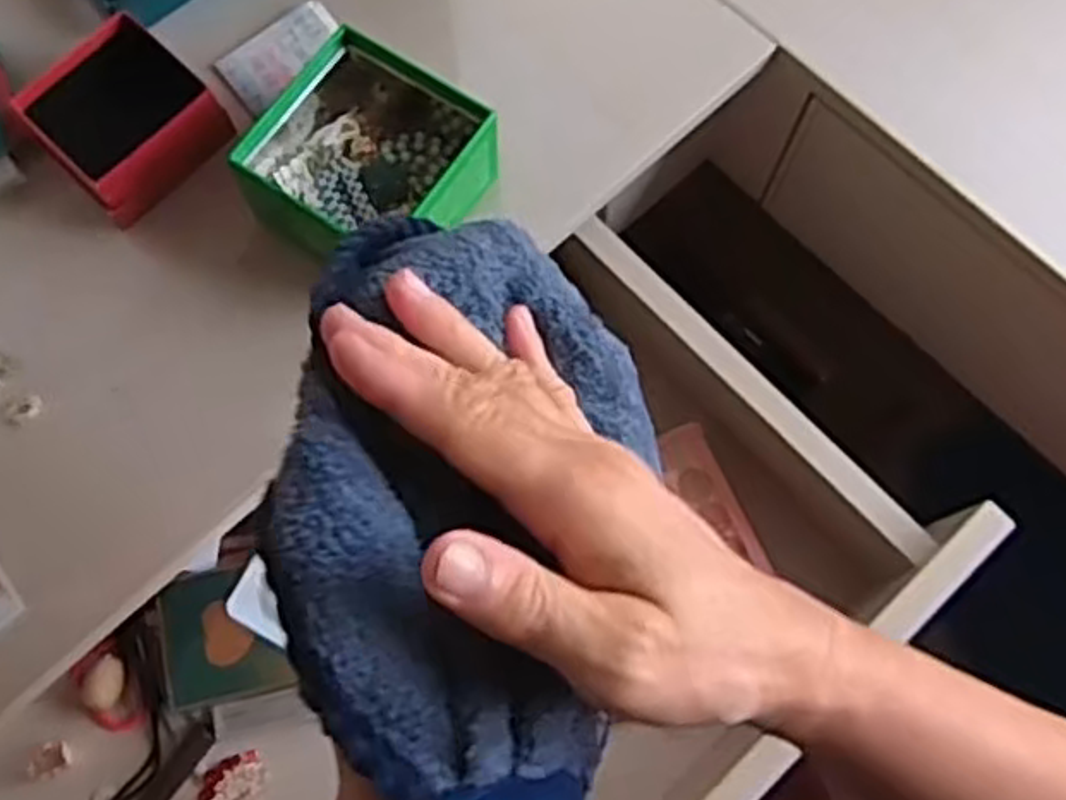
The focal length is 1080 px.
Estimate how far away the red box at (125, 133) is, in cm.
61.4
